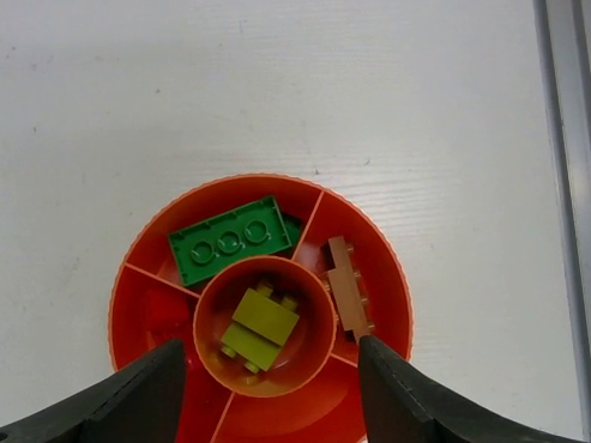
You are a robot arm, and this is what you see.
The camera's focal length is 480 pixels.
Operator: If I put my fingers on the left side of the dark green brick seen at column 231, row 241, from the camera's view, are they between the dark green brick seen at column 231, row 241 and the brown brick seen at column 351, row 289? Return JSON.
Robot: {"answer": "no"}
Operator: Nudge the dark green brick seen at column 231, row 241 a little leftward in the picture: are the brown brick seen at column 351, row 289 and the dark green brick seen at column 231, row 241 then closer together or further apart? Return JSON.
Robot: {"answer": "further apart"}
